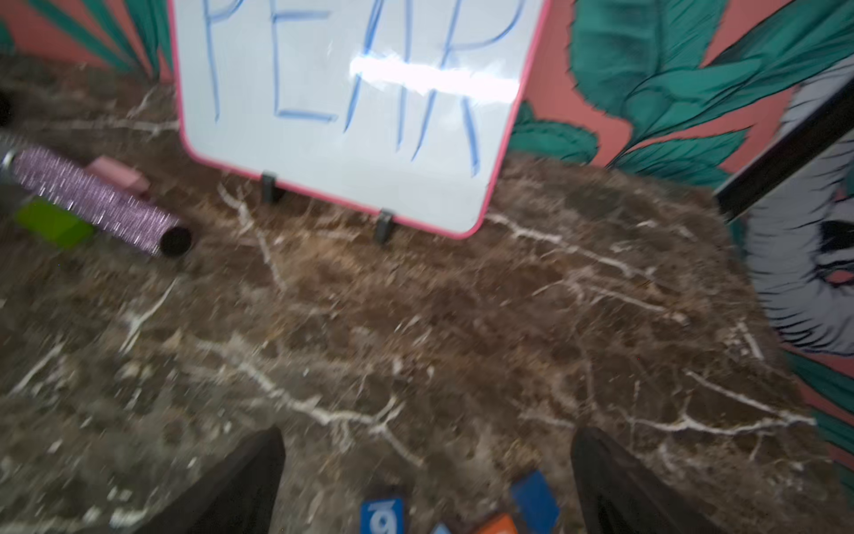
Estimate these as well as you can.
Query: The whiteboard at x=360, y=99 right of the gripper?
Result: no
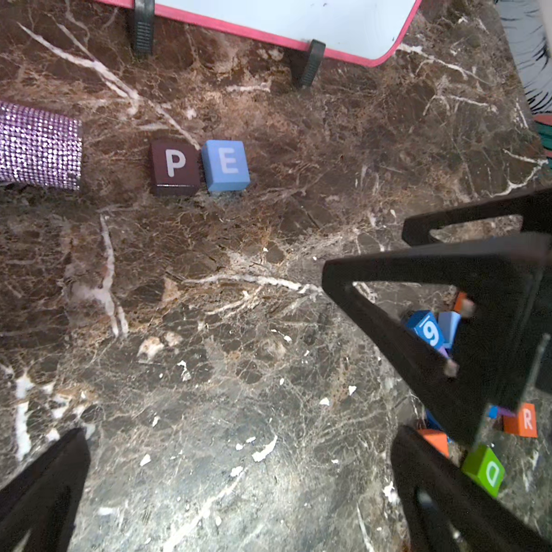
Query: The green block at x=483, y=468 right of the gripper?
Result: yes
